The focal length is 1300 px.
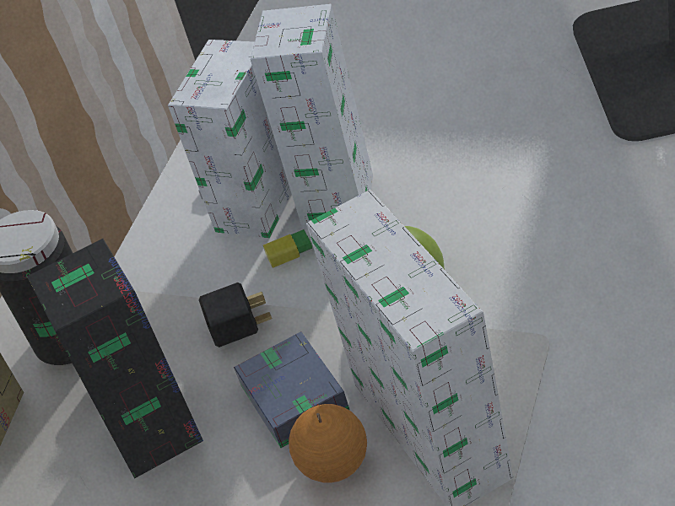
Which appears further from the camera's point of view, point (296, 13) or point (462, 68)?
point (462, 68)

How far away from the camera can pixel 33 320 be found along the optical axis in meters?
1.191

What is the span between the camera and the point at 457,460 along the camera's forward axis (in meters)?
1.001

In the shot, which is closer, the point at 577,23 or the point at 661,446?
the point at 661,446

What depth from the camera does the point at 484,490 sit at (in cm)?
104.4

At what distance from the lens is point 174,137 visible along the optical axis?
217.6 centimetres

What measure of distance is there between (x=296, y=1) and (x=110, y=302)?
69.9 centimetres

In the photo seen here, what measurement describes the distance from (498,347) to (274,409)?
20.6 cm

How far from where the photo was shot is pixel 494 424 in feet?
3.270

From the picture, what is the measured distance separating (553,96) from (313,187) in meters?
0.292

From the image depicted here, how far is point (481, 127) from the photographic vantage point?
53.73 inches

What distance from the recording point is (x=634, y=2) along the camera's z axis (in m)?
1.444

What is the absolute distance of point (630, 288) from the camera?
117.2cm

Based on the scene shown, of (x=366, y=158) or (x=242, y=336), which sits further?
(x=366, y=158)

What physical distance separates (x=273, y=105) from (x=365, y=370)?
274mm

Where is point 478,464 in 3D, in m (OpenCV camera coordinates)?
(0.111, 0.165, 1.018)

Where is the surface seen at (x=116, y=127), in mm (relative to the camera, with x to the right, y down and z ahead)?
(-340, -192, 1997)
